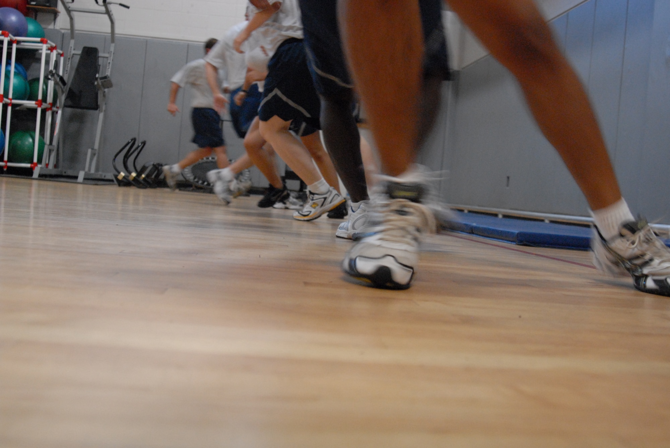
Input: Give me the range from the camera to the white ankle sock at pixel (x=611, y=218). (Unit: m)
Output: 1.63 meters
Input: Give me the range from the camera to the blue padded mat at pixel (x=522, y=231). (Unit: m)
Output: 2.67 meters
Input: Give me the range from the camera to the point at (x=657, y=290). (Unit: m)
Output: 1.60 meters
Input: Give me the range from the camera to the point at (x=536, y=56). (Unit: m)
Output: 1.55 meters
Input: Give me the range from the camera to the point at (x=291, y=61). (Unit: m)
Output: 2.79 meters
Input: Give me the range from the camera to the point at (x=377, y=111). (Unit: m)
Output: 1.51 meters
